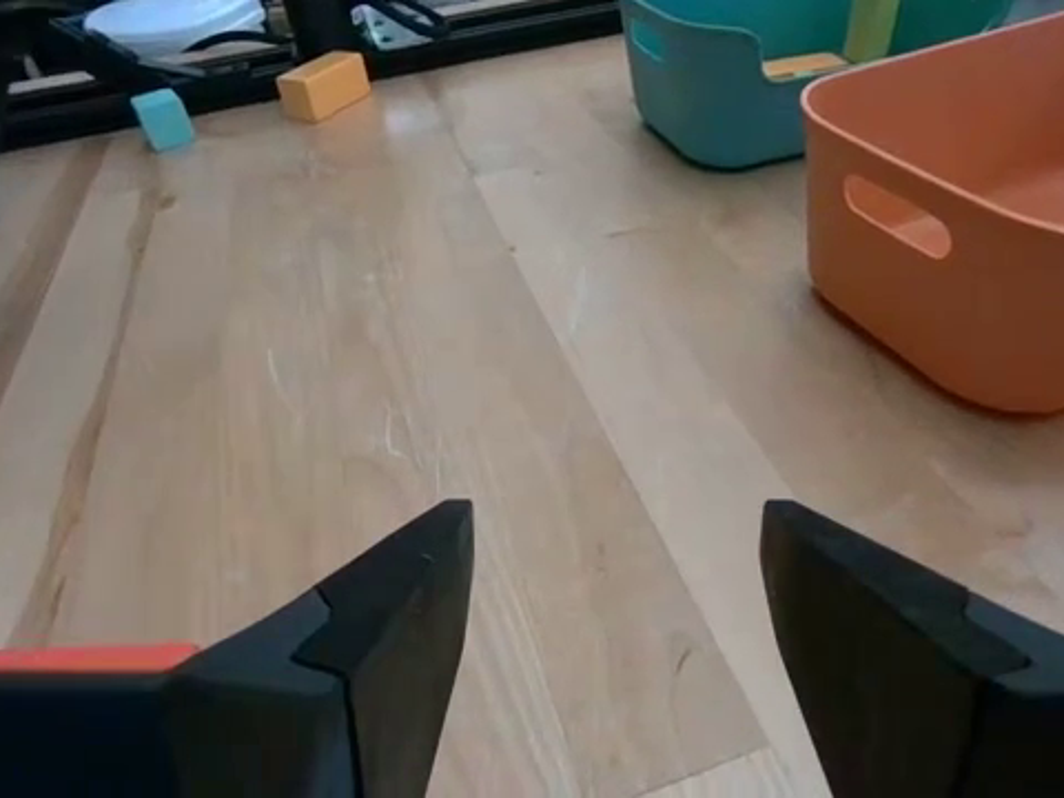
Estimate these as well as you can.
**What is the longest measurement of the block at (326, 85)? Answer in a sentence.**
From one end to the other, the block at (326, 85) is roughly 68 mm.

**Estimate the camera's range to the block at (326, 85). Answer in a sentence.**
The depth at the block at (326, 85) is 512 mm.

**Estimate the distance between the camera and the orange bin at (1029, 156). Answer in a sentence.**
In camera coordinates, the orange bin at (1029, 156) has a depth of 345 mm.

